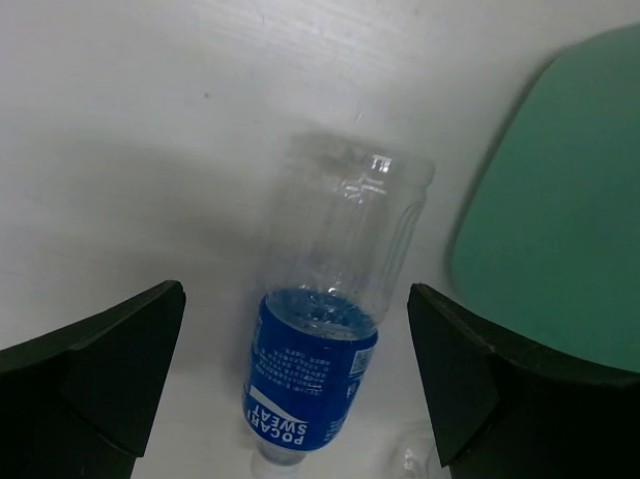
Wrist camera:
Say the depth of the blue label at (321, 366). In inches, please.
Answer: 7.8in.
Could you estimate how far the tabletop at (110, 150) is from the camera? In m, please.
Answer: 0.207m.
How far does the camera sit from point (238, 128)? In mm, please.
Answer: 215mm.
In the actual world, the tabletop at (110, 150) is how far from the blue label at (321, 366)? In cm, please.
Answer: 15.4cm.
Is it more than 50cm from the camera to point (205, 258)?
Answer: No.
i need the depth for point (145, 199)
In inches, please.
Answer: 8.5in.
